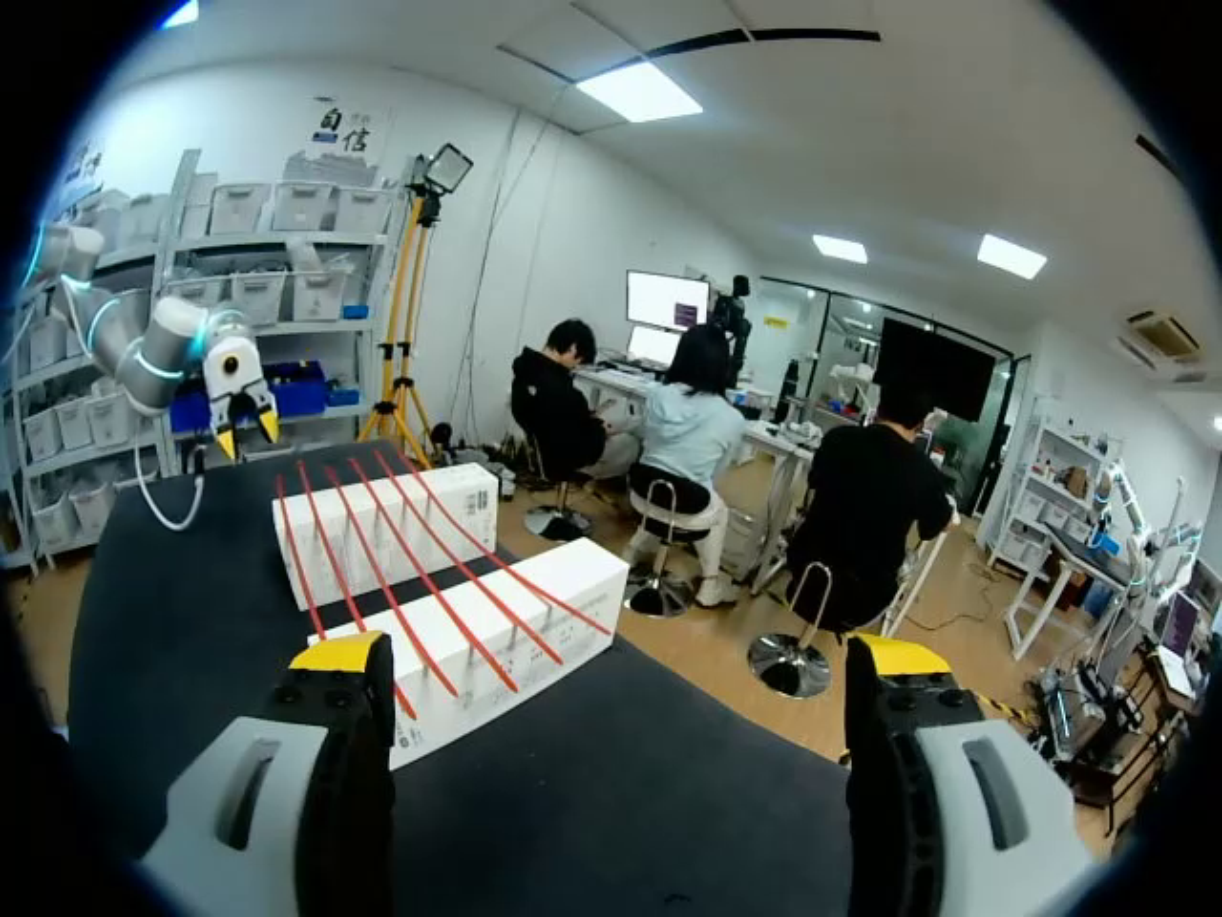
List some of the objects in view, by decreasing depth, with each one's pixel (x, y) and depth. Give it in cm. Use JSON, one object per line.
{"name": "computer monitor", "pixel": [657, 346], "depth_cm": 260.5}
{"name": "computer monitor", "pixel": [655, 300], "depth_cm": 245.0}
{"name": "white desk", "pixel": [789, 457], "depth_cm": 168.8}
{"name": "white storage bin", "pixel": [359, 211], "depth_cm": 128.2}
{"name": "white cardboard box", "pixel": [468, 491], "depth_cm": 45.5}
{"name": "white cardboard box", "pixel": [585, 575], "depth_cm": 34.0}

